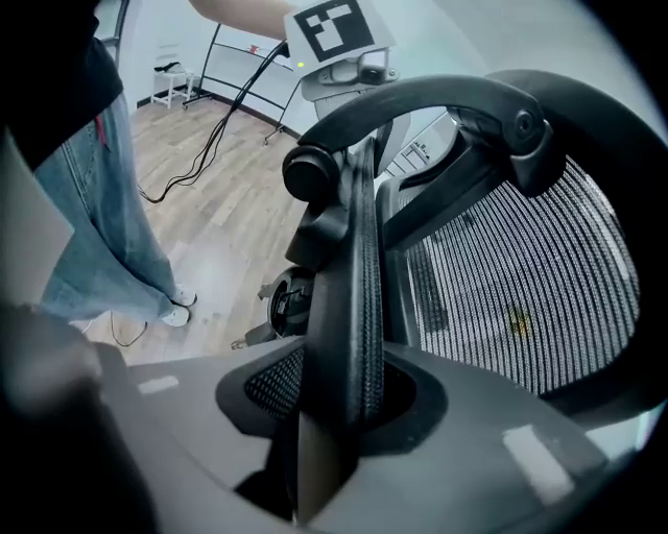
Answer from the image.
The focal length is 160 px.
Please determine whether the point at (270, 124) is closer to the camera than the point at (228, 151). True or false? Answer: false
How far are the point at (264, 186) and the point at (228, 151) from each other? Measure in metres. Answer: 0.57m
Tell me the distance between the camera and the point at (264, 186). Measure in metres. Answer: 1.30m
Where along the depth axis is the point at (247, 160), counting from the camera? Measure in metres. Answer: 1.29m
